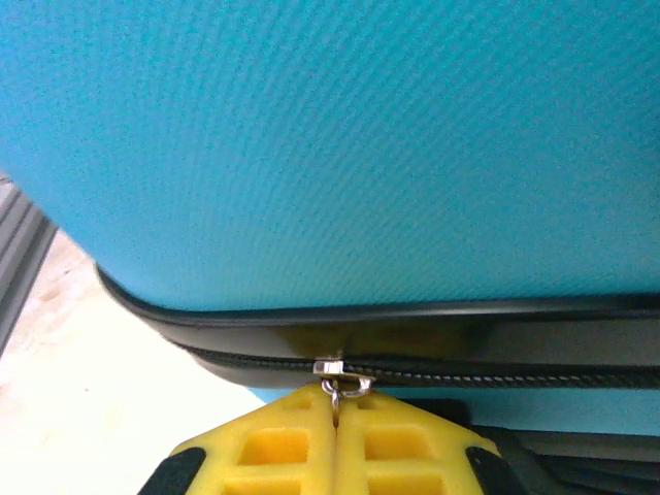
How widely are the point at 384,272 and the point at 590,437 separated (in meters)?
0.071

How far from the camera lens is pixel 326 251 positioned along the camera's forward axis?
65 millimetres

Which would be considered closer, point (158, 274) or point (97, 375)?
point (158, 274)

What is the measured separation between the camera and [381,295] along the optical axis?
0.069 m

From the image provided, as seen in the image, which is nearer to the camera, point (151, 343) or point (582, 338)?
point (582, 338)

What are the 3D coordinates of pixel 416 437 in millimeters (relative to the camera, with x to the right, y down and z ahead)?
(15, 32, 70)

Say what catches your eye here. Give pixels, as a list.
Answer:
- black zipper band (464, 352)

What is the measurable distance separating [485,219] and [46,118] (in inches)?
2.39

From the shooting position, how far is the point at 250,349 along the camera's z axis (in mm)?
83

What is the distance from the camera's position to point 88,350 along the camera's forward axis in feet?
0.842

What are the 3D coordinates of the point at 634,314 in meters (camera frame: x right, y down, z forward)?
(0.044, 0.009, 0.058)

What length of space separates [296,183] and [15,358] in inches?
12.15

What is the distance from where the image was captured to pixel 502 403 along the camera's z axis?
0.087 m

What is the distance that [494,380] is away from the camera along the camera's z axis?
0.072 metres

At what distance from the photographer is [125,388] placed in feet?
0.745

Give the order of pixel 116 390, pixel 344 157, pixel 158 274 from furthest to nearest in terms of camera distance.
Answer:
pixel 116 390 > pixel 158 274 > pixel 344 157

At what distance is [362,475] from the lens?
57 millimetres

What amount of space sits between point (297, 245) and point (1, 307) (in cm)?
36.5
